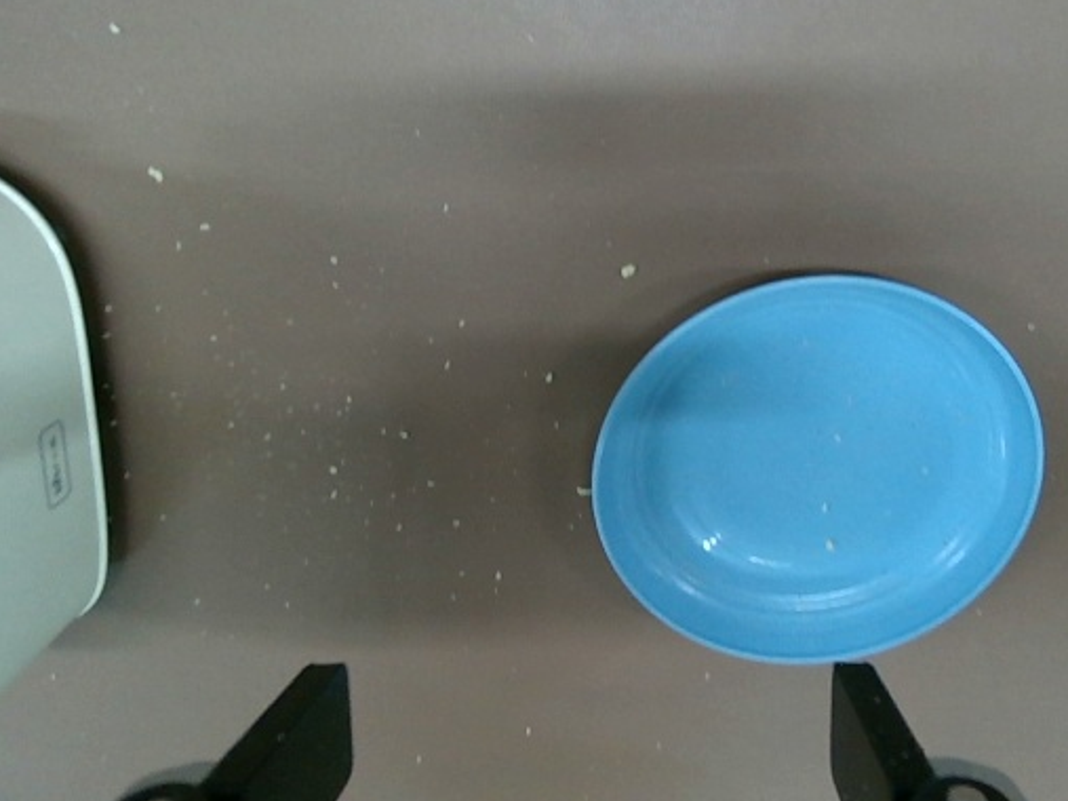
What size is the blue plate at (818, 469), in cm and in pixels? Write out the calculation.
True size ≈ 19.8 cm
Opposite edges: (595, 469), (1041, 469)
Size in pixels = 1041 - 595 = 446 px
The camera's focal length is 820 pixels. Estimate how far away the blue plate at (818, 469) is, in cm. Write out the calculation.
Depth = focal length · true size / size in pixels = 820 · 19.8 / 446 = 36.4 cm
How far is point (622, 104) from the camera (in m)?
0.32
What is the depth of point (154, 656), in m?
0.44
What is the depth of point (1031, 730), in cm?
45.4
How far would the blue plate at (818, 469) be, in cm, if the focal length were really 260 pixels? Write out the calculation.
Depth = focal length · true size / size in pixels = 260 · 19.8 / 446 = 11.5 cm
